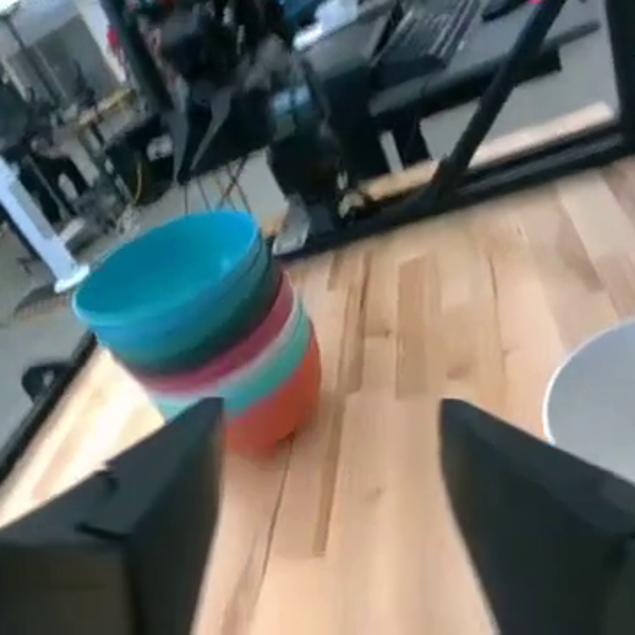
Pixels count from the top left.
### The red bowl seen at (268, 422) stays where it is. Does the light blue bowl seen at (156, 283) need to be moved left or right to reach it?
right

### Which way in the image, up or down, should the robot move the red bowl seen at (268, 422) to put it at the light blue bowl seen at (156, 283)?
up

